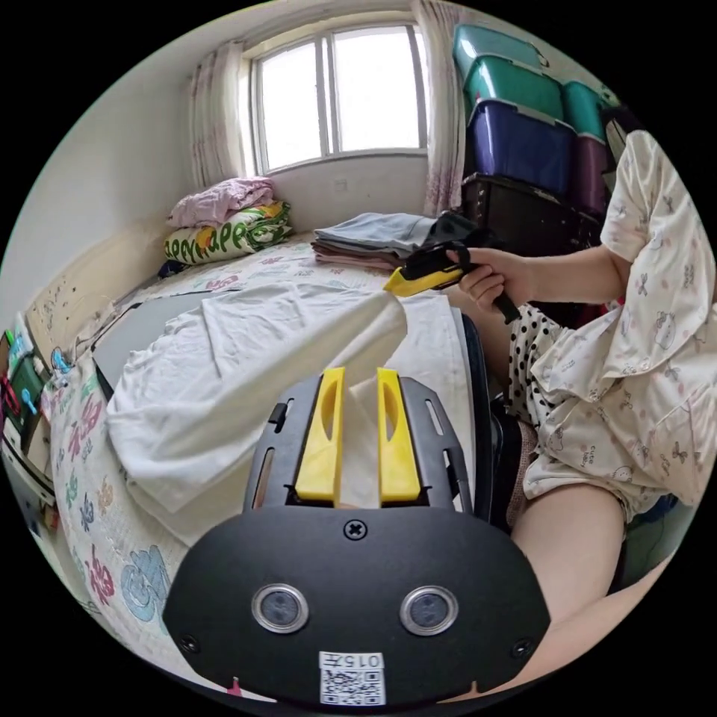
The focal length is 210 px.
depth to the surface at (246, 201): 1.65 metres.
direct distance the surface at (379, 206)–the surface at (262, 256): 1.40 metres.
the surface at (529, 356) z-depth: 0.60 metres.
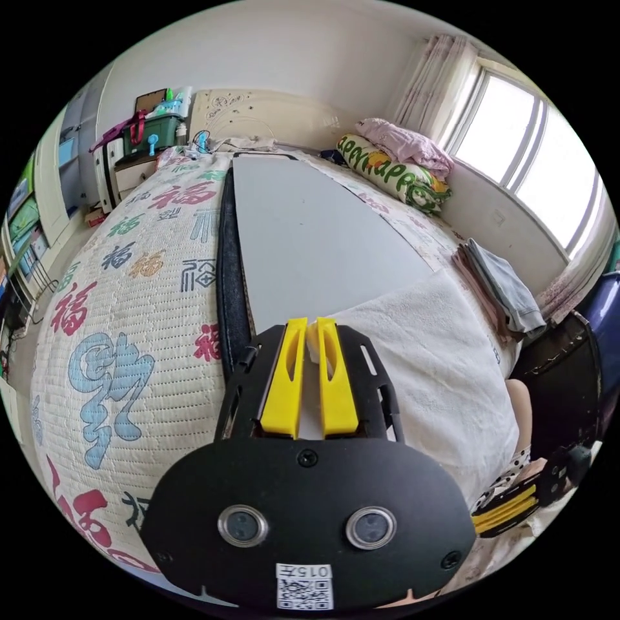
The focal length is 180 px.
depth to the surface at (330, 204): 0.81 metres.
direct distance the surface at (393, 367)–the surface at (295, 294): 0.26 metres.
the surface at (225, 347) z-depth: 0.32 metres.
